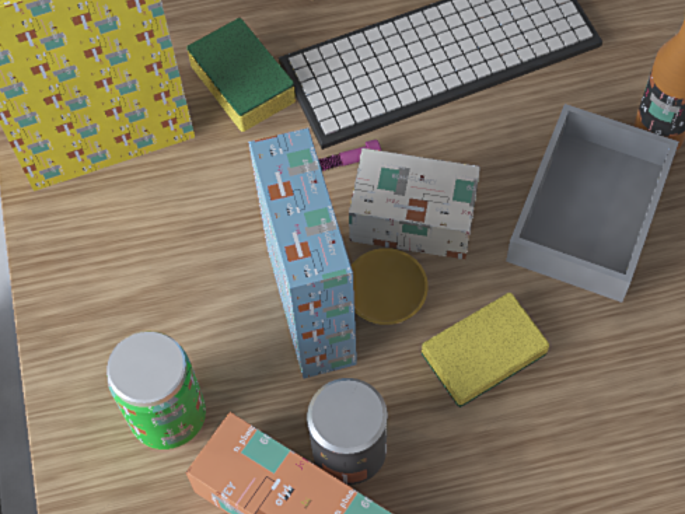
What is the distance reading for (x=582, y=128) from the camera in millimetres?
1405

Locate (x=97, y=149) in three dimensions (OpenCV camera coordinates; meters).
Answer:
(-0.265, -0.117, 1.389)

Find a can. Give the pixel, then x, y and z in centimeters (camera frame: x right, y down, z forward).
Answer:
(348,430), at (0.5, 16.0, 116.5)

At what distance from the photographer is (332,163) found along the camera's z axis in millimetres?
1402

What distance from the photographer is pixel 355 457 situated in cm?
117.1

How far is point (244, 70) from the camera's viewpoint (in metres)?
1.43

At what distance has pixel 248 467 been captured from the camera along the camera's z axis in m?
1.20

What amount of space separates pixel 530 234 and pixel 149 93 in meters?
0.43

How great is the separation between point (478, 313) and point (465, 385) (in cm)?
8.2

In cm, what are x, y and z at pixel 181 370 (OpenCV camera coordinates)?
(-14.7, 10.4, 116.9)

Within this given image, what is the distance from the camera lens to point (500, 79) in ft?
4.76

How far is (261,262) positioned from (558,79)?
412 millimetres

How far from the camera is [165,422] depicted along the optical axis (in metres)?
1.20

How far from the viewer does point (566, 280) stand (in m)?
1.34
